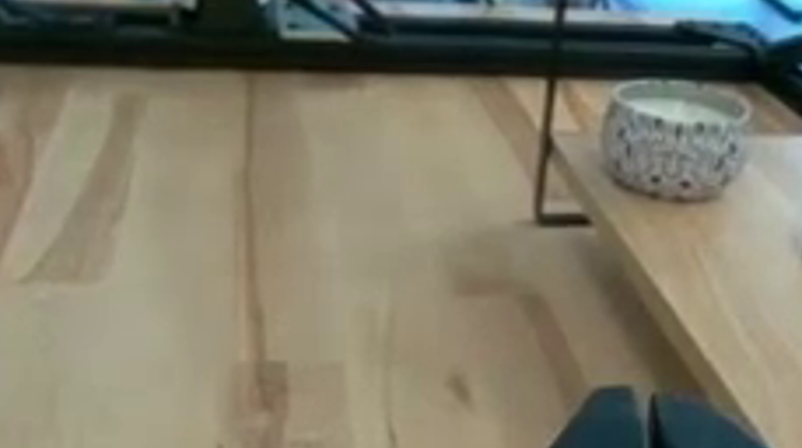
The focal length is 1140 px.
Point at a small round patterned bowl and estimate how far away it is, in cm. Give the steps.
Location: (681, 124)
Endpoints: (603, 130), (745, 150)
Apparent size = sqrt((745 - 603)**2 + (150 - 130)**2) = 143 px
Real size ~ 5.9 cm
Depth = focal length * real size / apparent size = 1140 * 5.9 / 143 = 47.0 cm
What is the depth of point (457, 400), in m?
0.408
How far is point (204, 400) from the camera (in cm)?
39.2
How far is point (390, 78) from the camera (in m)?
0.736
